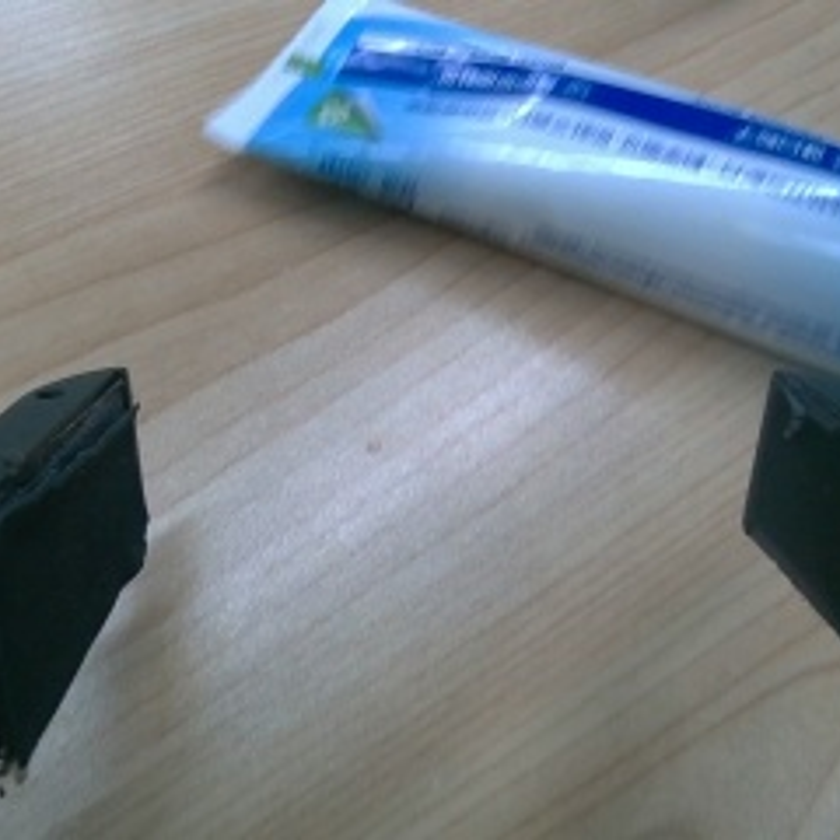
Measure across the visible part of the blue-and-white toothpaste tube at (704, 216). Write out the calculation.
Real size ≈ 3.6 cm
Opposite edges: (672, 307), (743, 113)
Size in the image = sqrt((743 - 672)^2 + (307 - 113)^2) = 207 px
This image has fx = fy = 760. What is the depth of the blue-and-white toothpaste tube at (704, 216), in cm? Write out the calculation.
Distance from the camera = focal length * real size / size in the image = 760 * 3.6 / 207 = 13.2 cm
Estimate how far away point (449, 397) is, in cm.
13.7
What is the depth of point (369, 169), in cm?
13.9
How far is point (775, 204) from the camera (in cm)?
12.6
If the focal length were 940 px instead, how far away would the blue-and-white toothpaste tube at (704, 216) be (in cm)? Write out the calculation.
Distance from the camera = focal length * real size / size in the image = 940 * 3.6 / 207 = 16.3 cm
